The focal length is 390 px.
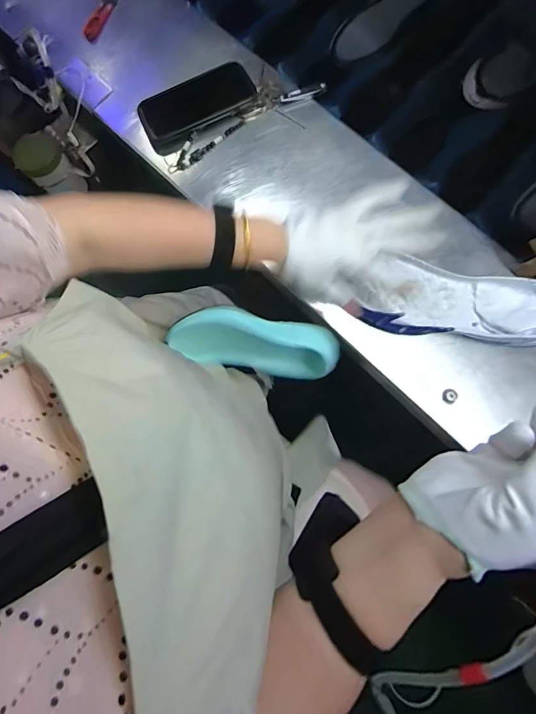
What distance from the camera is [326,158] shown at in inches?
20.25

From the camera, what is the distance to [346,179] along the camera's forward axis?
0.51m

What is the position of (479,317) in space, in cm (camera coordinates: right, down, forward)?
(24.9, -5.8, 50.0)

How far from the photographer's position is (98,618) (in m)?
0.19

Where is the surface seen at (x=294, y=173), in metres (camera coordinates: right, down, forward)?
(0.035, -0.263, 0.512)

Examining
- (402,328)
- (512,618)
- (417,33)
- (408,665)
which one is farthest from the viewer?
(417,33)

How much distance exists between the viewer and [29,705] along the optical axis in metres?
0.17

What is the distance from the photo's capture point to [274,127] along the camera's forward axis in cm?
51.1

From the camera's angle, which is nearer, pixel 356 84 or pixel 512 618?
pixel 512 618

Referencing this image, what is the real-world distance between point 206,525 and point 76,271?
242 millimetres

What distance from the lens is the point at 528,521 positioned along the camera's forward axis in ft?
0.85

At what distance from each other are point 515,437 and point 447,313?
0.816 ft

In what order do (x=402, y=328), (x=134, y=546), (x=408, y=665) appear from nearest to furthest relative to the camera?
(x=134, y=546)
(x=408, y=665)
(x=402, y=328)

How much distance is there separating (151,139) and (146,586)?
1.700 feet

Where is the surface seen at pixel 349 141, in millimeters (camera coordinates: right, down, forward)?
(113, -311, 519)

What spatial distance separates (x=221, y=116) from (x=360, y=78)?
24.9cm

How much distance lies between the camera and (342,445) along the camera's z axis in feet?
2.38

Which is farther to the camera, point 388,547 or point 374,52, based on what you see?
point 374,52

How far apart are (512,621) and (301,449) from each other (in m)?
0.36

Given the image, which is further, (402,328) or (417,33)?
(417,33)

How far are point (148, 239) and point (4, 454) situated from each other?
22.3 cm

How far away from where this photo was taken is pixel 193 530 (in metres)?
0.23

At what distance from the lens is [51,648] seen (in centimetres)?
17.7
